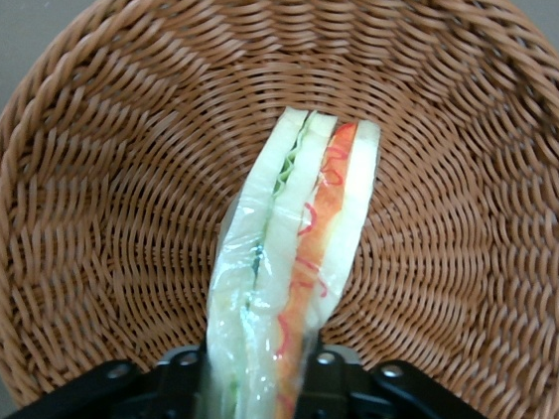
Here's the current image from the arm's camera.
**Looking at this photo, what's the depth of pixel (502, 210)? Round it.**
20 centimeters

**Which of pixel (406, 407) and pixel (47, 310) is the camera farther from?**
pixel (47, 310)

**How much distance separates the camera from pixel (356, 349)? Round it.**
22 centimeters

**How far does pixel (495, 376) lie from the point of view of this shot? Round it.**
20 centimeters

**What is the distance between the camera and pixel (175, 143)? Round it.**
21 centimeters

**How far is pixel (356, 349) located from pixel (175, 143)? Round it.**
16 centimeters

